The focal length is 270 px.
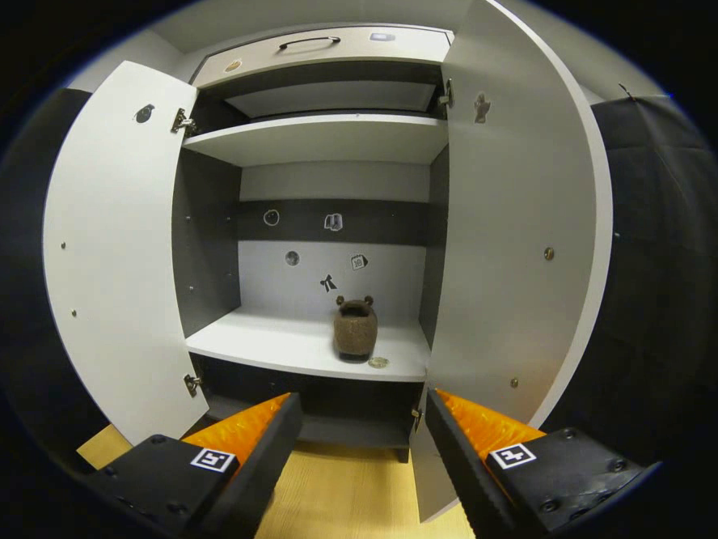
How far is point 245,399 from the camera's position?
0.483 m

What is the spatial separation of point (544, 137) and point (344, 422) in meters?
0.591

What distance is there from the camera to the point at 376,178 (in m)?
0.619

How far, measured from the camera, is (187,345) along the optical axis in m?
0.405

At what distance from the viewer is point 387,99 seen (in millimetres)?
515

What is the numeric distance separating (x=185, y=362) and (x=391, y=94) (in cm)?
80.5

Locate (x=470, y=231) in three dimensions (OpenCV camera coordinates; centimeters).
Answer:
(13.0, -5.2, 27.9)

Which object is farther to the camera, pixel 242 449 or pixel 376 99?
pixel 376 99

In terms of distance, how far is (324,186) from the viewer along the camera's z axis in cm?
62.9

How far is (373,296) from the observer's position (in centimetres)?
66.6

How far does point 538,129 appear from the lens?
0.124 metres

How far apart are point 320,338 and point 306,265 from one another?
0.235 metres

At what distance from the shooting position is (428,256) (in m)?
0.590

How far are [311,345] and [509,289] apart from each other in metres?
0.398

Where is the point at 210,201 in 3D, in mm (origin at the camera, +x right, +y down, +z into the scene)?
(-340, -180, 504)

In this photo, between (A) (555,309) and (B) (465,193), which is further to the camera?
(B) (465,193)

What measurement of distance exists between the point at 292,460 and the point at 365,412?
22.2cm

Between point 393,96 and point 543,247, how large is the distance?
1.906 feet

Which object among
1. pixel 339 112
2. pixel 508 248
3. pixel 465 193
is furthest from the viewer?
pixel 339 112

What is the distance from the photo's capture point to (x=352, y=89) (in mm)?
453

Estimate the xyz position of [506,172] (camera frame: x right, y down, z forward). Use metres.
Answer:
(0.131, -0.099, 0.187)

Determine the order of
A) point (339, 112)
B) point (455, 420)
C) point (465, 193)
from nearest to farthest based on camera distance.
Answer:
1. point (455, 420)
2. point (465, 193)
3. point (339, 112)
